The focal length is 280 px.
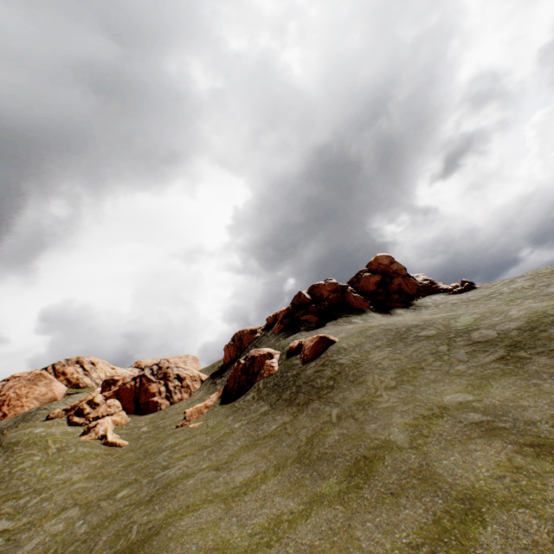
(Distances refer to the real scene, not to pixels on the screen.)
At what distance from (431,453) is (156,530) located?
9523 millimetres

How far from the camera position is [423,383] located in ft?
43.4

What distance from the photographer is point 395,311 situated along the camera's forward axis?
30375 mm

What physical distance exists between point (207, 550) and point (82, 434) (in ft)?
70.2

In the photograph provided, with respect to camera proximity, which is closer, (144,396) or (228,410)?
(228,410)

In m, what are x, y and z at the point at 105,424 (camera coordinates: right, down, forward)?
(-15.02, 12.90, 24.22)

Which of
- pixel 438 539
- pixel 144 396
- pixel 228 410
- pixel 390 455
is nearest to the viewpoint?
pixel 438 539

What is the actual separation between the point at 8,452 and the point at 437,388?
28929 mm

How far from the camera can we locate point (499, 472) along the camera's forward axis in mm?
7375

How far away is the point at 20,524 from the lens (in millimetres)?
13273

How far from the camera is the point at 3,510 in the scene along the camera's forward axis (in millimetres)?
14508

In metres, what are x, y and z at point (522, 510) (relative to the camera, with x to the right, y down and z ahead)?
(5.48, 5.21, 6.18)

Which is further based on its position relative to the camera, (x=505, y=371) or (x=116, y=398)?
(x=116, y=398)

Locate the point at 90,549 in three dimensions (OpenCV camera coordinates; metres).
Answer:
(-6.86, 10.00, 10.18)

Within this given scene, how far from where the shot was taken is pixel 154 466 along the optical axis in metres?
15.8

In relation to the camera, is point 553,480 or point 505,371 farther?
point 505,371

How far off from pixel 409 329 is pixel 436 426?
34.4 ft

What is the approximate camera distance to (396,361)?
1602 centimetres

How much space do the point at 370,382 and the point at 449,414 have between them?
468 cm

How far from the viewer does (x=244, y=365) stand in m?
25.5

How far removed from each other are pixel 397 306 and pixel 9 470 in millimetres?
36158

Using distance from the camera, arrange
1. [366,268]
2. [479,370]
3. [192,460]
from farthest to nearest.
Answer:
[366,268] > [192,460] > [479,370]

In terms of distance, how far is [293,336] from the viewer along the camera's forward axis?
27.8 m
